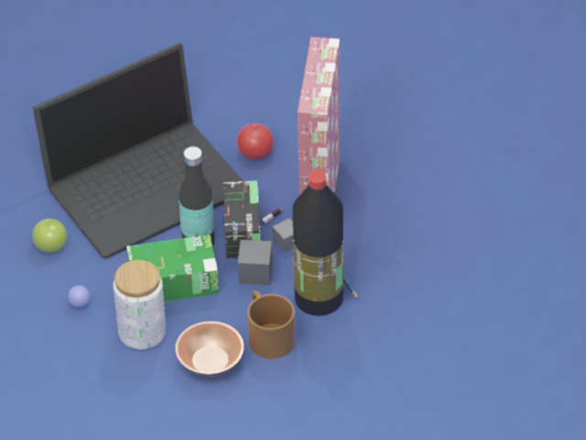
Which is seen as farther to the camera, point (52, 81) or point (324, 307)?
point (52, 81)

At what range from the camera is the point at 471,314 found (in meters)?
4.354

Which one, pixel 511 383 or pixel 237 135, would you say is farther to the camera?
pixel 237 135

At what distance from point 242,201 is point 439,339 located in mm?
450

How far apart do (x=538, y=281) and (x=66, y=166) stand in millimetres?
904

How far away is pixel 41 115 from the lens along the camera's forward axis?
4.460 meters

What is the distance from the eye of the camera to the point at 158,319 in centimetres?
427.2

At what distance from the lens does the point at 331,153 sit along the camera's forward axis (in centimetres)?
443.3

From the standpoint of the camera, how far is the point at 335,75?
14.362 feet

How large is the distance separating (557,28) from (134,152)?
89.4 centimetres

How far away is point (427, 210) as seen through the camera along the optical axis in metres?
4.530

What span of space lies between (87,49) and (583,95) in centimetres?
97.9

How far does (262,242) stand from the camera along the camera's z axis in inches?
173.43

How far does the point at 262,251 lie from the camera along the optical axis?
4390mm

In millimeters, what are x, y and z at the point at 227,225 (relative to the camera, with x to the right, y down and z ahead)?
(-118, 11, 4411)

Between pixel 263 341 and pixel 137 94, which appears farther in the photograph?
pixel 137 94

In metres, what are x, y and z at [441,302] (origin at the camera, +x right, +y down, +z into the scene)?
(0.266, 0.146, 4.376)
